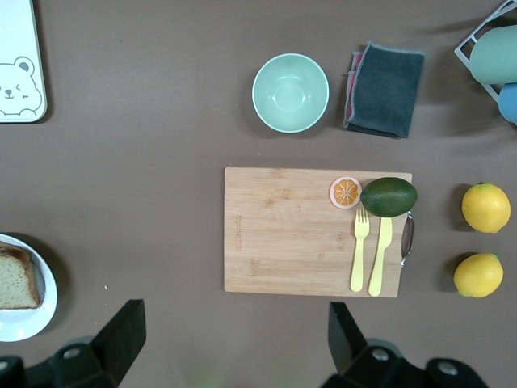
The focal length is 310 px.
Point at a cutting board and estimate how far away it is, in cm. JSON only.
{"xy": [289, 242], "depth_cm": 57.1}
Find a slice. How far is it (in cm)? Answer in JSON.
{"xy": [345, 190], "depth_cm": 54.5}
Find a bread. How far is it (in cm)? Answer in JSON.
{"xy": [18, 291], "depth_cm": 57.4}
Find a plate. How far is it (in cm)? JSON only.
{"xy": [24, 323], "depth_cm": 61.5}
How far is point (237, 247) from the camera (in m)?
0.578
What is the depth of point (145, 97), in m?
0.547
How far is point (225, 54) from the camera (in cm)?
52.9
